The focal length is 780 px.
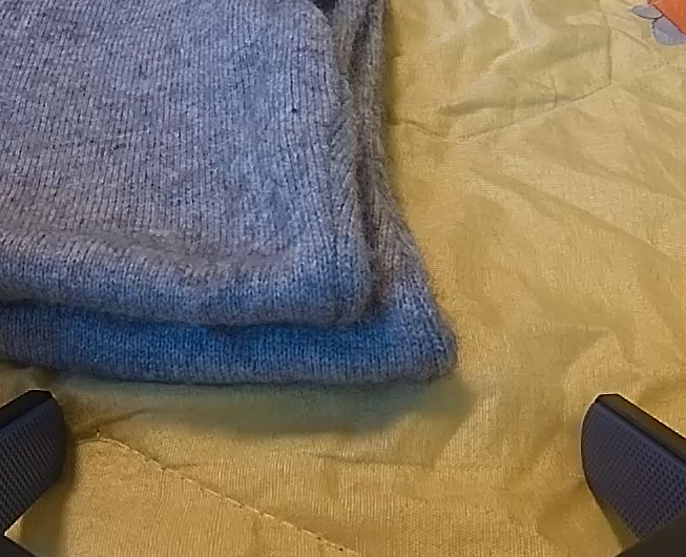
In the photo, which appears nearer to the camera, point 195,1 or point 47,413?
point 47,413

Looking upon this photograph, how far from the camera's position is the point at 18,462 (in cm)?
10.8

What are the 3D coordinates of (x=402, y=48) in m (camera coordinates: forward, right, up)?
(0.259, 0.021, 0.078)

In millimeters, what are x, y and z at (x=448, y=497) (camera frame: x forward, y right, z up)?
(139, 19, -40)

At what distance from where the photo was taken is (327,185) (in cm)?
14.6

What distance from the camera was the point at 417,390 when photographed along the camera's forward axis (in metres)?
0.155

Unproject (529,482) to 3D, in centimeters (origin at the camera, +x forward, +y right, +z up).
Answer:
(14.2, 3.5, -3.9)

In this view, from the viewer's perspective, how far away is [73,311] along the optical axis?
0.146 meters

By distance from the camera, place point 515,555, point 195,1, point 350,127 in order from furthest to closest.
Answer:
point 195,1 → point 350,127 → point 515,555

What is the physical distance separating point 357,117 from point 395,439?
73 mm

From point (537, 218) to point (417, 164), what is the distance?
0.120ft

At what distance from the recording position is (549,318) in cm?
17.0

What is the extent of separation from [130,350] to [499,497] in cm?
7.5

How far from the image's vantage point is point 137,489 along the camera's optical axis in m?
0.137

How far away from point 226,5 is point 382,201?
0.262 ft

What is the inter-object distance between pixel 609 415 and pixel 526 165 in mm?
99

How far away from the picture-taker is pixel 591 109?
23.6 cm

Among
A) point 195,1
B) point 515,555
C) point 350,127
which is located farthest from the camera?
point 195,1

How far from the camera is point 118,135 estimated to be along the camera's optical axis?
0.181 metres

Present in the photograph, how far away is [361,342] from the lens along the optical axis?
0.144m

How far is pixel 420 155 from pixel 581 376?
8.3 cm

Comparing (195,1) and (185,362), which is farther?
(195,1)

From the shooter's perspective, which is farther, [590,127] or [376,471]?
[590,127]
